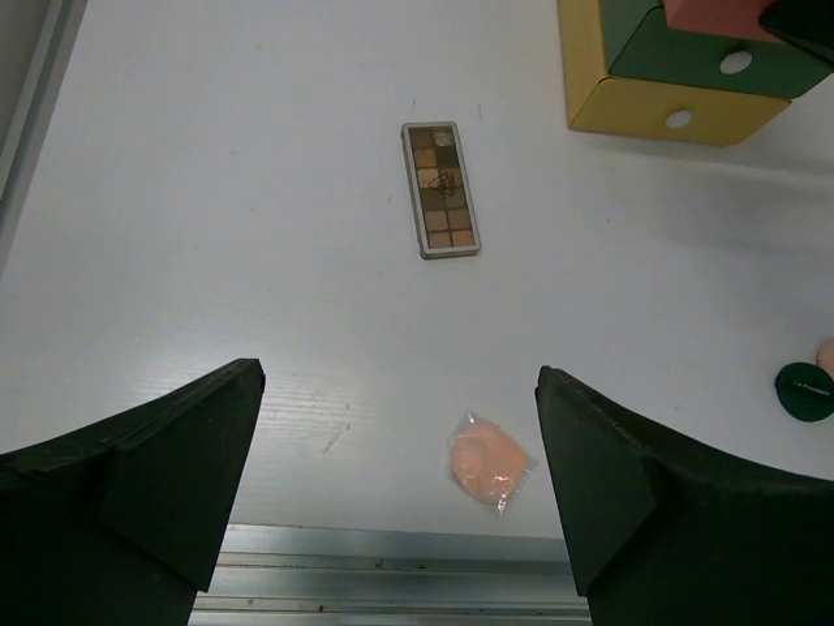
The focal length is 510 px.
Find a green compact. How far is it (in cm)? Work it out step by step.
Position in the image: (804, 389)
Edge pixels: (804, 363), (804, 421)
Size in pixels = 421 − 363 = 58 px
True size ≈ 5.2 cm
Depth = focal length × true size / size in pixels = 510 × 5.2 / 58 = 45.7 cm
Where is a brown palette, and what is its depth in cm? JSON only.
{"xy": [442, 189], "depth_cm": 45.4}
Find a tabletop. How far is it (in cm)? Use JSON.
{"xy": [197, 196], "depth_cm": 42.6}
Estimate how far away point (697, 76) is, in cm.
42.2
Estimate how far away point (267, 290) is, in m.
0.413
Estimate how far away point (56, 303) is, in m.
0.387
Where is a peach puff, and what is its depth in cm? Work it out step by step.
Position in the image: (489, 459)
Edge pixels: (452, 438), (519, 485)
Size in pixels = √((519 − 452)² + (485 − 438)²) = 82 px
True size ≈ 6.3 cm
Depth = focal length × true size / size in pixels = 510 × 6.3 / 82 = 39.2 cm
